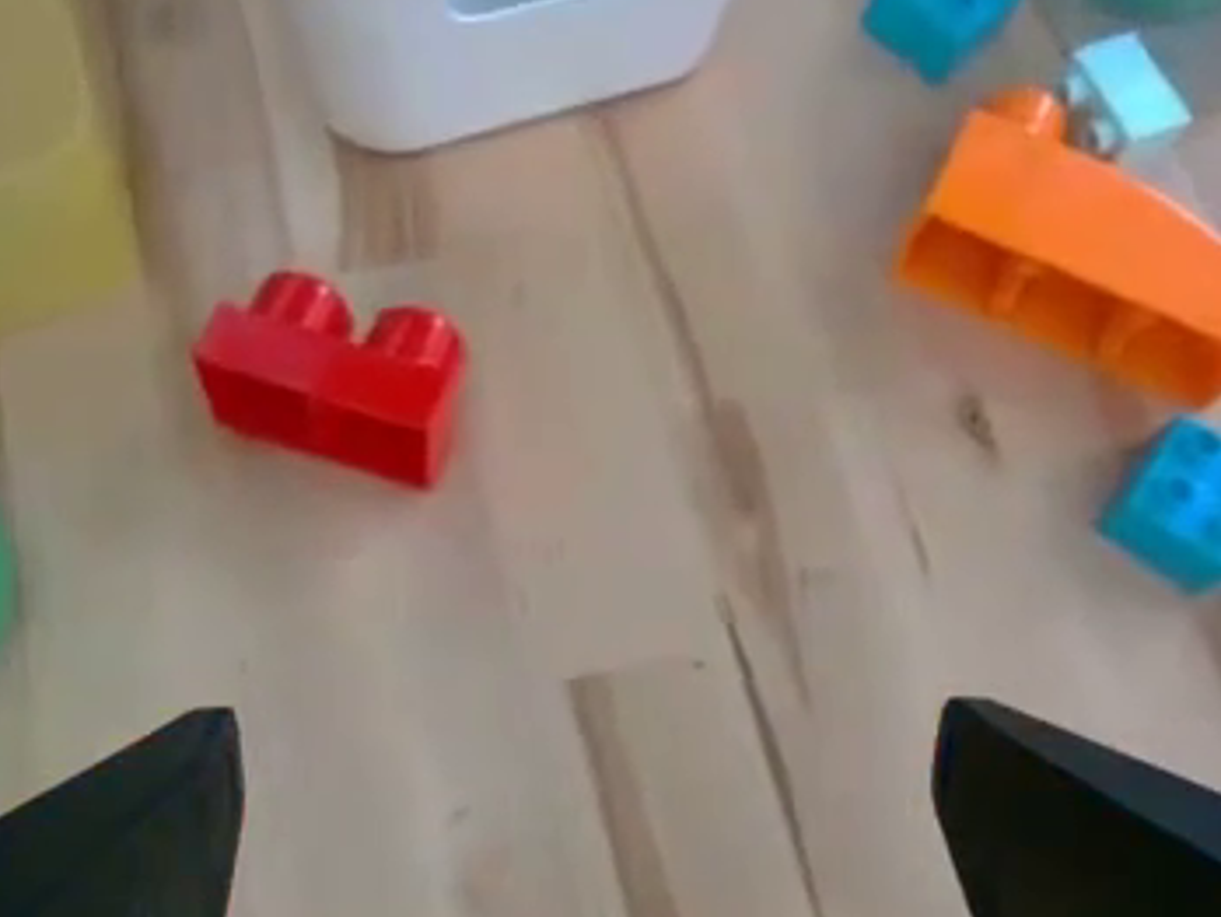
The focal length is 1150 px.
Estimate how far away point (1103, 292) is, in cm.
29.2
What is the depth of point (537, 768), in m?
0.28
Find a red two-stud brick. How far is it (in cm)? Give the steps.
Pixel: (330, 376)
Opposite edges: (204, 336), (457, 408)
Span in the image = sqrt((457 - 204)^2 + (408 - 336)^2) = 263 px
Actual span ≈ 6.4 cm
Depth = focal length * actual span / span in the image = 1150 * 6.4 / 263 = 28.0 cm
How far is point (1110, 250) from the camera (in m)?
0.29
